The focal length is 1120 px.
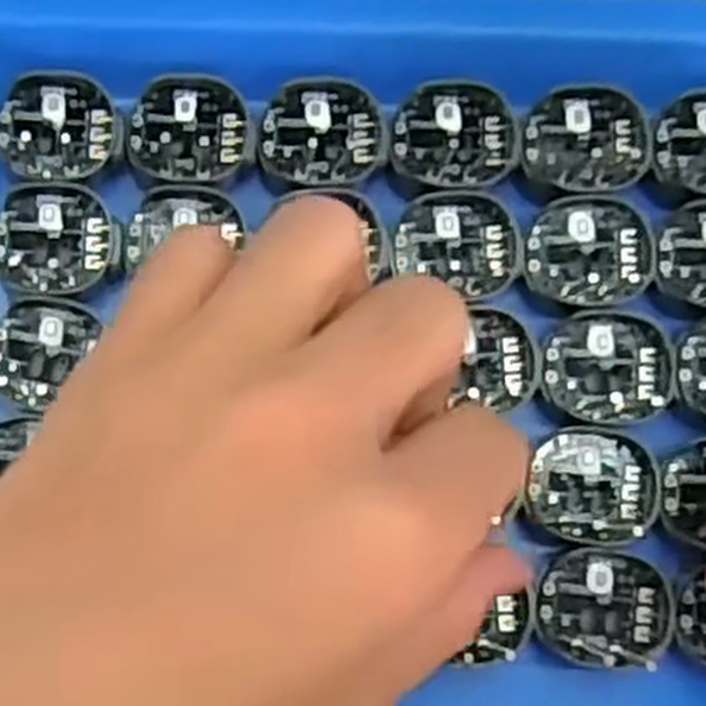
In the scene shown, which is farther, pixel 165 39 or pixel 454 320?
pixel 165 39

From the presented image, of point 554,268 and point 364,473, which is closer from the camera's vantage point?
point 364,473

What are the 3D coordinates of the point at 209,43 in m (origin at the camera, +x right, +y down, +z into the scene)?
(-0.033, -0.071, 0.258)

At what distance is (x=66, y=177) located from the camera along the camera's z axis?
247mm

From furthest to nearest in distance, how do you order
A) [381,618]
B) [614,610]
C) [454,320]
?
[614,610]
[454,320]
[381,618]

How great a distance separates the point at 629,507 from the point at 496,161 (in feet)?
0.270

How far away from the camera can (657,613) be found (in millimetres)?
247

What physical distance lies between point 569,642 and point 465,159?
0.109 m

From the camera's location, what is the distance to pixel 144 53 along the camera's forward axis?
253 millimetres

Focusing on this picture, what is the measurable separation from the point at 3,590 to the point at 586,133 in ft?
0.556

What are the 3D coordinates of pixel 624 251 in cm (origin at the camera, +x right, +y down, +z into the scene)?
(6.0, -2.2, 26.1)

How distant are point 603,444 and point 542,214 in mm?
53

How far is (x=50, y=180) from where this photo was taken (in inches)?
9.69

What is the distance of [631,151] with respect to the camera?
26.5 centimetres

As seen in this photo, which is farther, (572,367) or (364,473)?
(572,367)

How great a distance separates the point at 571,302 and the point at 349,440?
0.355 feet

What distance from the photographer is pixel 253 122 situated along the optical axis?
0.255m

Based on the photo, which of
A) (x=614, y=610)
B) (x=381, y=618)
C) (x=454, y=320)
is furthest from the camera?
(x=614, y=610)

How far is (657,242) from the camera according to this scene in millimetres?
262

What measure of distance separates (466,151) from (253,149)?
0.048m

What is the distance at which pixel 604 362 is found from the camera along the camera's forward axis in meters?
0.256

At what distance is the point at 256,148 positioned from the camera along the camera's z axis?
0.255 metres

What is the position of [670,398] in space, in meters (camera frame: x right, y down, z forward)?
(0.069, 0.010, 0.257)
